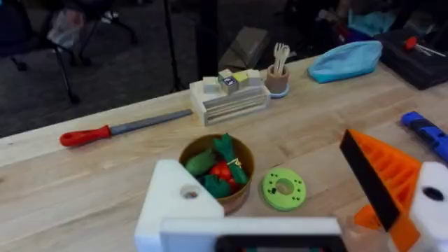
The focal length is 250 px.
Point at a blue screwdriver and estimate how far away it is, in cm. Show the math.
Pixel: (427, 130)
Edges: (424, 140), (436, 126)
Size in the image = √((436 − 424)² + (140 − 126)²) = 18 px
Physical size ≈ 4.2 cm
Distance = focal length × physical size ÷ size in the image = 250 × 4.2 ÷ 18 = 58.3 cm
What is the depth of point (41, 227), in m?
0.471
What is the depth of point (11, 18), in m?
1.476
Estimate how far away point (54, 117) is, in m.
1.803
